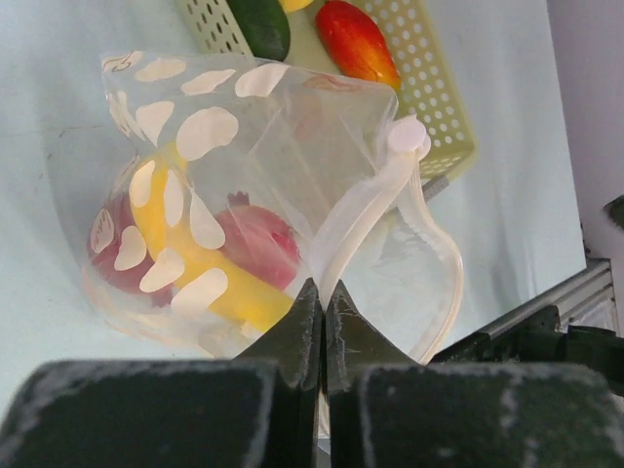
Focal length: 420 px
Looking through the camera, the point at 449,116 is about 42.8 cm away.
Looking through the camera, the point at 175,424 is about 3.1 cm away.
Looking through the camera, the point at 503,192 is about 59.6 cm away.
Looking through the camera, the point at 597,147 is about 72.3 cm away.
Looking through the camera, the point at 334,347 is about 8.6 cm away.
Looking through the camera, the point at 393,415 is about 3.2 cm away.
